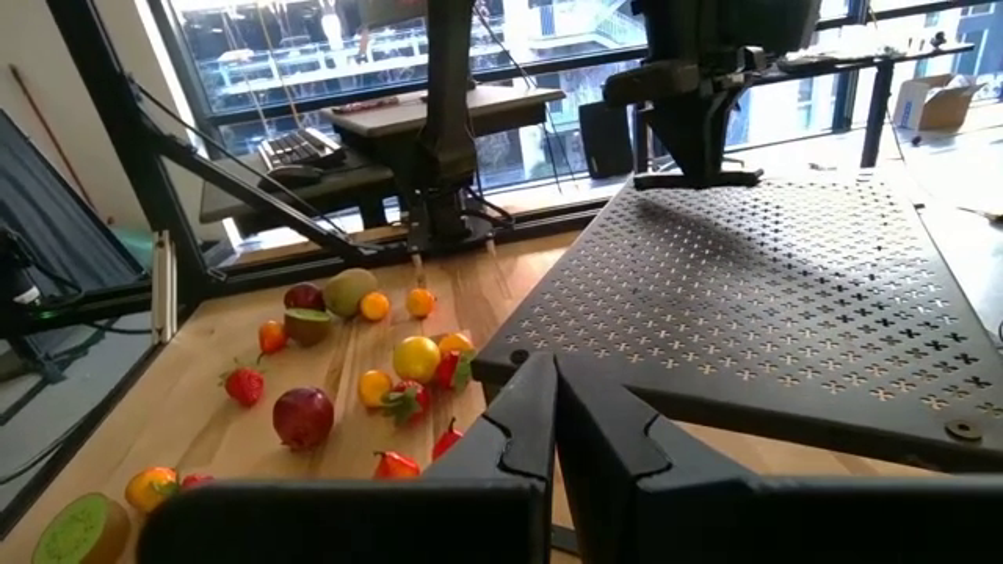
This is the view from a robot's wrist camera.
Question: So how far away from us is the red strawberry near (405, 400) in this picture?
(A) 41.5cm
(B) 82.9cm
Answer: (A)

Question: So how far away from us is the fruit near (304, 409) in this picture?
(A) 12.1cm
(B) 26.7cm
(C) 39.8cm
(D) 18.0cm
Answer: (C)

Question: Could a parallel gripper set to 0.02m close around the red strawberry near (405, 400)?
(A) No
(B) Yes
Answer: (A)

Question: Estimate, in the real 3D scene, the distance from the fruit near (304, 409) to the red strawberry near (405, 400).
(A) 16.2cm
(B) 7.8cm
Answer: (B)

